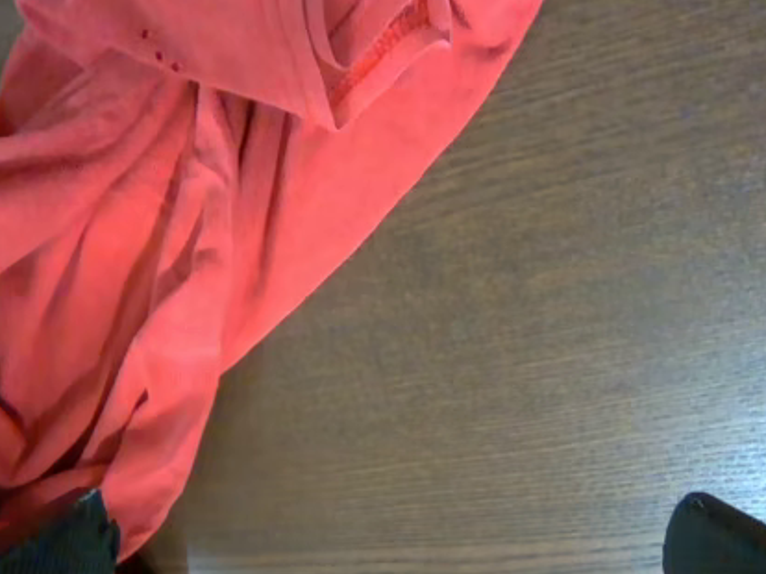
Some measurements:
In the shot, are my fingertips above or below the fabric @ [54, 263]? Below.
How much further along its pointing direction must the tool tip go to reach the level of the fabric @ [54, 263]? Roughly 182 millimeters.
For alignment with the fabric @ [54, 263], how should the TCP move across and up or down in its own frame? Left by 154 millimeters / down by 26 millimeters.
